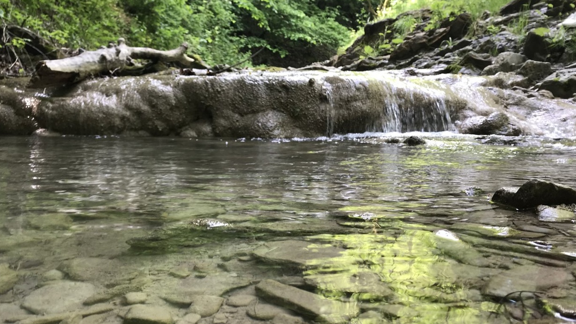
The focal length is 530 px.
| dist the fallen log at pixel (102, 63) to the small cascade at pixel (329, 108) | 160 cm |
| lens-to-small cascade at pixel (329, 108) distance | 358 cm |
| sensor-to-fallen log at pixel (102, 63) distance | 368 cm |
